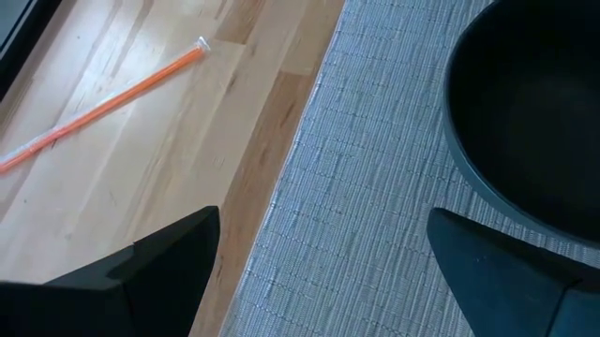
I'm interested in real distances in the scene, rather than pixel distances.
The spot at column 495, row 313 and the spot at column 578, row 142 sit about 18.5 centimeters from each other.
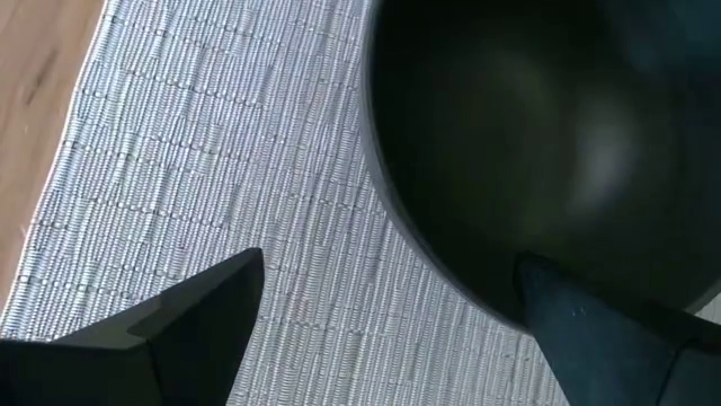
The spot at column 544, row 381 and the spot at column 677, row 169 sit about 12.0 centimeters from each other.
